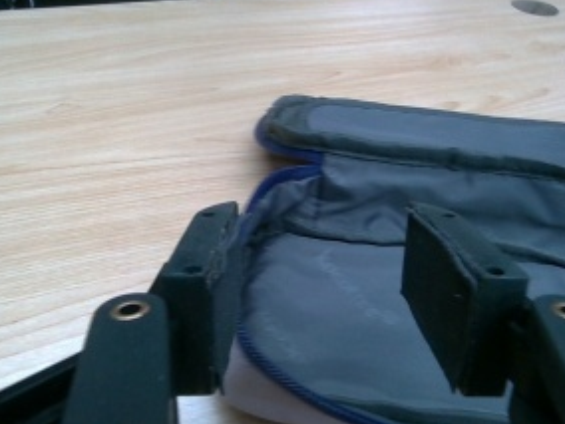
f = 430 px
Which object, the surface at <428, 323> or the pouch seen at <456, 192>, has more distance to the camera?
(A) the surface at <428, 323>
(B) the pouch seen at <456, 192>
(B) the pouch seen at <456, 192>
Which object, the surface at <331, 166> or the surface at <325, 38>, has more distance to the camera?
(A) the surface at <325, 38>
(B) the surface at <331, 166>
(A) the surface at <325, 38>
Which object, the surface at <50, 90> or the surface at <400, 60>, has more distance to the camera?
(A) the surface at <400, 60>
(B) the surface at <50, 90>
(A) the surface at <400, 60>
Please tell me the depth of the surface at <132, 223> as seen from the camera.
(A) 21.6 cm
(B) 14.3 cm
(A) 21.6 cm
Looking at this photo, what's the depth of the surface at <536, 225>?
(A) 21.4 cm
(B) 12.1 cm
(A) 21.4 cm
